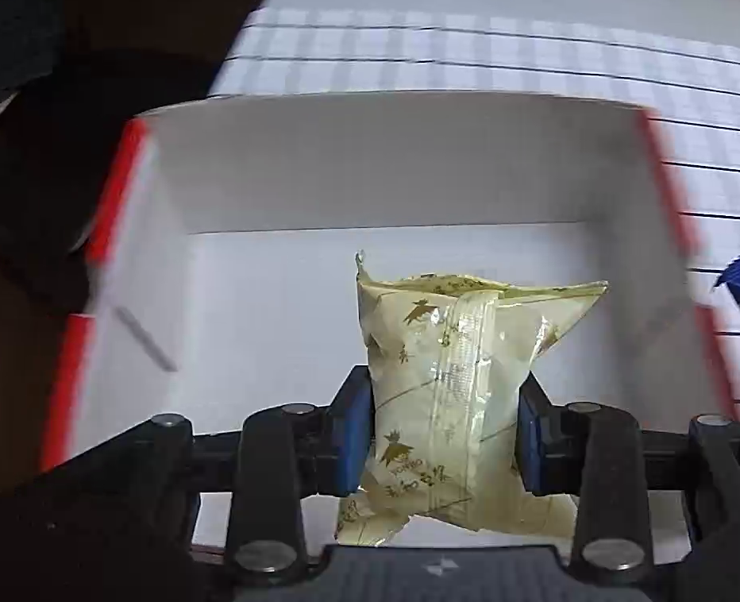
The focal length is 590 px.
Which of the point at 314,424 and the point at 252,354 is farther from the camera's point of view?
the point at 252,354

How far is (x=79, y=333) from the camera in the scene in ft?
0.758

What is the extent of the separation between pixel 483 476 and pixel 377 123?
0.213 meters

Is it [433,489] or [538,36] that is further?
[538,36]

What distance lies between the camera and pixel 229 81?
1.471 feet

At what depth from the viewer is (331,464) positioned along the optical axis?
4.10 inches

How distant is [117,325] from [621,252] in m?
0.275

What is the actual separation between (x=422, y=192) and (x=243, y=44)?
248mm

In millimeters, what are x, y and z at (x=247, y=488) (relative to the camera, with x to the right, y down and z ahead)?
(-17, 26, 79)

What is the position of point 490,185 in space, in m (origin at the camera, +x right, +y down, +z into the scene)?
(0.069, -0.066, 0.332)

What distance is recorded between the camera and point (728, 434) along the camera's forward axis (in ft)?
0.277

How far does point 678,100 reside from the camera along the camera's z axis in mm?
417

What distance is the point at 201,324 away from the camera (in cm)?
34.5

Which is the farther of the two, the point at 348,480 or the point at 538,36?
the point at 538,36

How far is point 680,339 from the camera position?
0.245m

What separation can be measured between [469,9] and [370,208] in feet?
0.840

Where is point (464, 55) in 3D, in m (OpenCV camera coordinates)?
(0.074, -0.198, 0.449)

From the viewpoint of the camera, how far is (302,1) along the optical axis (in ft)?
1.634

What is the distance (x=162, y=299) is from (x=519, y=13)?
391 millimetres

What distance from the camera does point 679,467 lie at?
3.53 inches

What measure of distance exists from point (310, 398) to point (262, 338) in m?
0.046

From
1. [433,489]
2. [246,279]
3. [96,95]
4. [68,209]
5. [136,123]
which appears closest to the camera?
[433,489]

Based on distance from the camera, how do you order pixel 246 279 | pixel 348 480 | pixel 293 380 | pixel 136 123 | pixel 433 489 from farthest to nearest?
pixel 246 279 > pixel 293 380 > pixel 136 123 > pixel 433 489 > pixel 348 480
